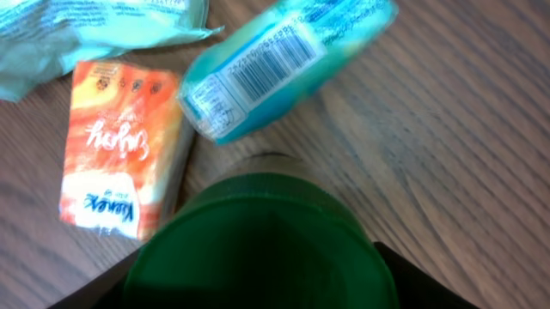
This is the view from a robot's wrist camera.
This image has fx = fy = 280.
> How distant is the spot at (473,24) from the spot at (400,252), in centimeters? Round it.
Close to 12cm.
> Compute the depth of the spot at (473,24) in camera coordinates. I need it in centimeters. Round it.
About 13cm.
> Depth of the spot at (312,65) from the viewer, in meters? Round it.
0.09m or so.
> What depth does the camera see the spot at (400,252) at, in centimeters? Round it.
That's 14cm.
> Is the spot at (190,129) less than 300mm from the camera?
yep
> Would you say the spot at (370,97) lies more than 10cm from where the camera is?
yep
